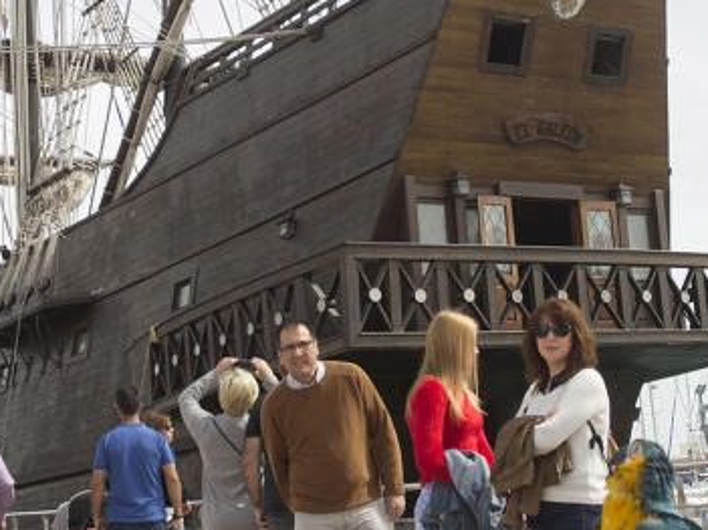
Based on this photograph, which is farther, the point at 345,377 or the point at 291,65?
the point at 291,65

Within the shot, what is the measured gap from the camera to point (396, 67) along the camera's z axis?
14834 mm

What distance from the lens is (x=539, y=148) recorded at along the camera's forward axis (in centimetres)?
1540

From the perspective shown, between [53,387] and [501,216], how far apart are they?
789cm

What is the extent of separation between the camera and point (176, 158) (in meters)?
18.4

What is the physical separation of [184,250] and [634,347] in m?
5.41

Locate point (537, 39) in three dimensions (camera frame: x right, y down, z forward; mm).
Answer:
(1794, -2208, 14980)

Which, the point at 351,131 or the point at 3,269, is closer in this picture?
the point at 351,131

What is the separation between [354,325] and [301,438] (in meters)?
6.90

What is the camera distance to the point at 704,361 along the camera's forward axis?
16.0 meters

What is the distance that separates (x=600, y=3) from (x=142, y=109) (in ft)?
23.1

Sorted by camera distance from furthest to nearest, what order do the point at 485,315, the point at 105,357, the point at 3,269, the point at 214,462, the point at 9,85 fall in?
the point at 9,85
the point at 3,269
the point at 105,357
the point at 485,315
the point at 214,462

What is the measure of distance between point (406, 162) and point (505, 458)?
29.8ft

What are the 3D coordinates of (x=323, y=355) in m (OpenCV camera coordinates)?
(-0.26, 0.79, 13.73)

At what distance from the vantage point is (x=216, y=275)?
1695 centimetres

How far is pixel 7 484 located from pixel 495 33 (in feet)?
22.5

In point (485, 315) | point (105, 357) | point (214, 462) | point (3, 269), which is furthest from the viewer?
point (3, 269)

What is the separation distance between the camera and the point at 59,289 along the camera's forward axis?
20789mm

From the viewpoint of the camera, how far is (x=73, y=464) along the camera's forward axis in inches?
753

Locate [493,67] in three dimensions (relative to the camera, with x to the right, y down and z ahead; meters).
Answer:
(1.34, -1.91, 14.83)

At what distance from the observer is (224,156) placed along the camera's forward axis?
1720cm

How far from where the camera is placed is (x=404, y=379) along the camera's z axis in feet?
50.1

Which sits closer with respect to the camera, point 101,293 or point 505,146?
point 505,146
